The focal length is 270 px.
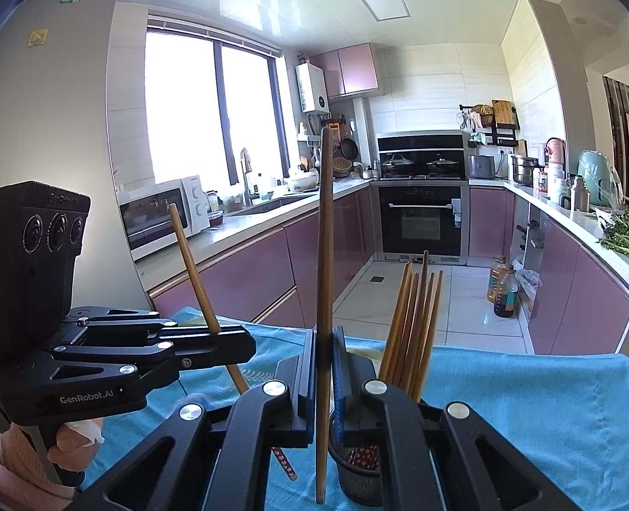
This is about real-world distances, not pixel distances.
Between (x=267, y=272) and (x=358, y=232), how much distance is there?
126.3cm

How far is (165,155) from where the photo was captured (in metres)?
1.35

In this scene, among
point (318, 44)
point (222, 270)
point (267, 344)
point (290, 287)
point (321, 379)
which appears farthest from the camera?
point (318, 44)

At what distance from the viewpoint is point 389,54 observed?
2261mm

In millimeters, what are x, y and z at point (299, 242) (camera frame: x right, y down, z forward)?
(-81, -69, 1397)

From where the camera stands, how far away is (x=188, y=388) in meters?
0.35

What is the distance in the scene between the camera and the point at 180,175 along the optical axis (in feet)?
4.83

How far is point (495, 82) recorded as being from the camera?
1.87 m

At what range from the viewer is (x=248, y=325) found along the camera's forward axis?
1.607ft

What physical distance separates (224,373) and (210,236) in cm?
71.4

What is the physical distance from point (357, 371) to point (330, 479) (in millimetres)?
221

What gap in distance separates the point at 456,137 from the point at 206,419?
9.463 ft

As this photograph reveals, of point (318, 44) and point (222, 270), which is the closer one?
point (222, 270)

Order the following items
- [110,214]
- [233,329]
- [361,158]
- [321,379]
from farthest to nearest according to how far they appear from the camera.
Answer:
[361,158] > [110,214] > [233,329] > [321,379]

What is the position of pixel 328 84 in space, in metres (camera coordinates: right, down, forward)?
(0.141, -1.854, 2.464)

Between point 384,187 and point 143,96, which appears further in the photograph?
point 384,187

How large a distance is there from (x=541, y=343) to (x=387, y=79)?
2812mm

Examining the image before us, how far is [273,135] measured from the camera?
234.3 cm

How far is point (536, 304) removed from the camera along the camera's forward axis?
3.441 feet

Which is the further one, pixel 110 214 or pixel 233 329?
pixel 110 214

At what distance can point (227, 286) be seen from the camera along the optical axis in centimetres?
95.2

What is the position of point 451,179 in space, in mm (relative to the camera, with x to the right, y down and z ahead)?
(1184, -674, 2049)

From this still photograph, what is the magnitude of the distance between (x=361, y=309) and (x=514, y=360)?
160.8 centimetres
